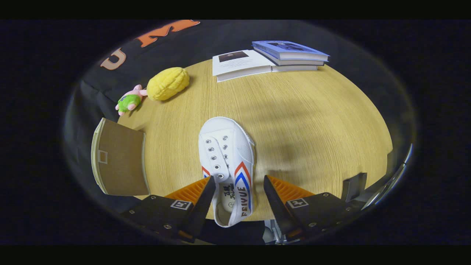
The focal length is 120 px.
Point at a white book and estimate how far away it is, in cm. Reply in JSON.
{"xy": [243, 63], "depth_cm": 28.2}
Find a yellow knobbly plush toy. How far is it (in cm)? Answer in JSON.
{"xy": [169, 82], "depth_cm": 26.2}
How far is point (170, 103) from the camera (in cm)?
31.3
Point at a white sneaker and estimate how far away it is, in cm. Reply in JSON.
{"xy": [226, 144], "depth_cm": 17.6}
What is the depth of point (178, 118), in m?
0.282
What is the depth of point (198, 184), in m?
0.123
